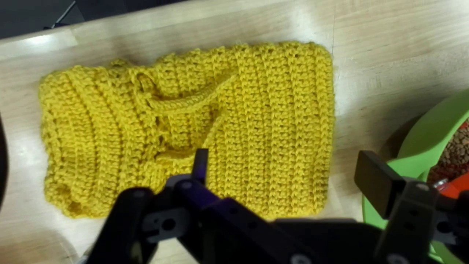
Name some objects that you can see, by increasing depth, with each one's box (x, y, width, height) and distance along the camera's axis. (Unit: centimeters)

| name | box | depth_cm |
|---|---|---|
| green plastic bowl | [363, 89, 106, 175] | 20.9 |
| yellow crocheted bag | [39, 42, 295, 176] | 25.9 |

